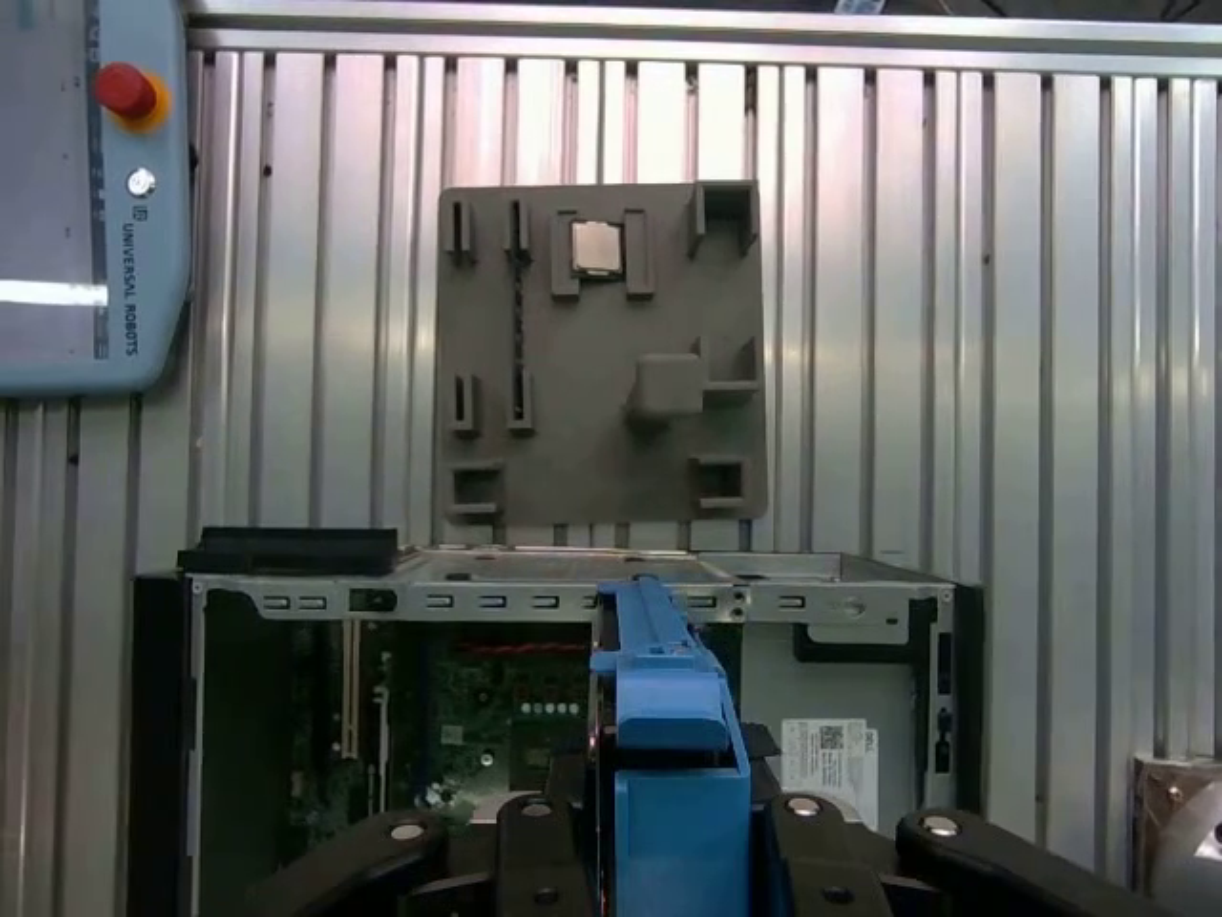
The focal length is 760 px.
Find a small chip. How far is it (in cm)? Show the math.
Location: (596, 239)
Endpoints: (596, 222), (596, 276)
Span in pixels = 276 - 222 = 54 px
Physical span: about 3.4 cm
Distance = focal length * physical span / span in pixels = 760 * 3.4 / 54 = 47.9 cm
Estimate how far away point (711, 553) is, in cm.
48.8
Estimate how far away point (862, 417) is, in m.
0.501
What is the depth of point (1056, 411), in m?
0.499
